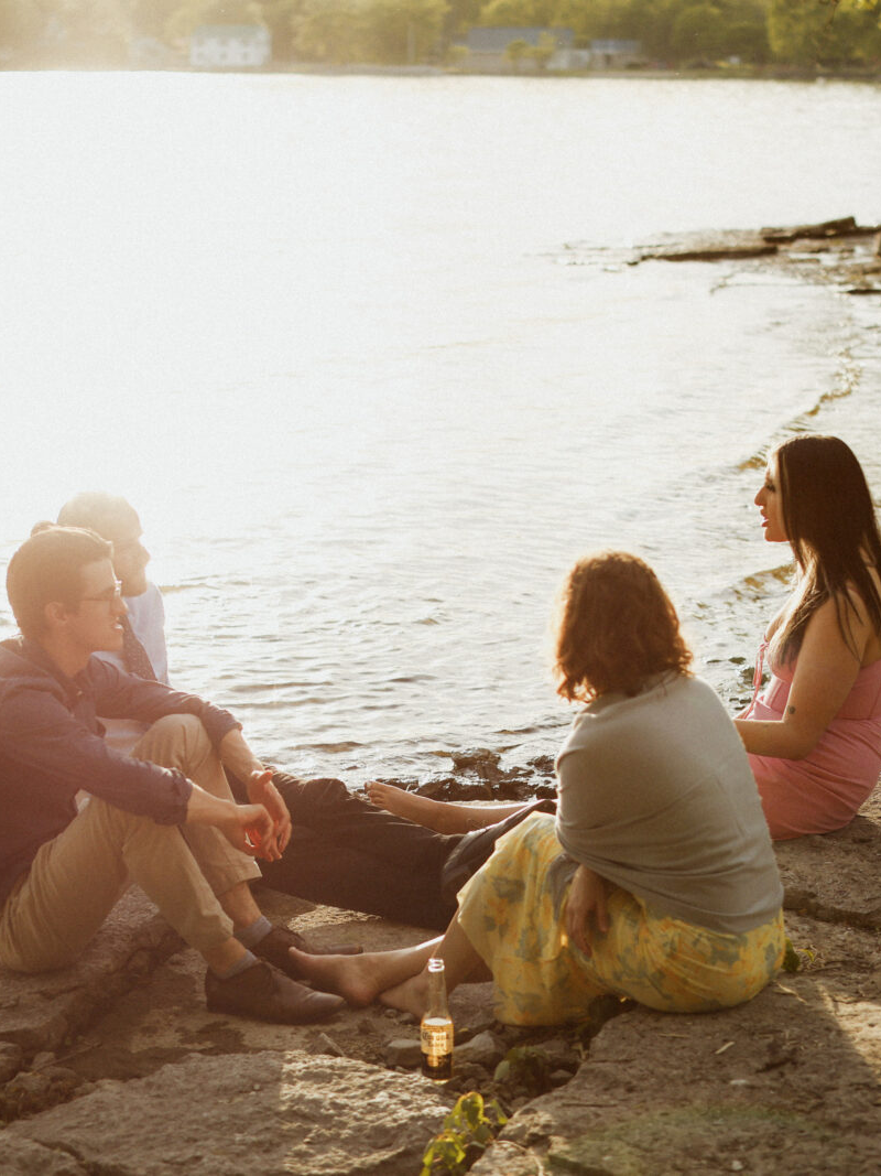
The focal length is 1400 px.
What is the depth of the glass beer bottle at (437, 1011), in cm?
363.9
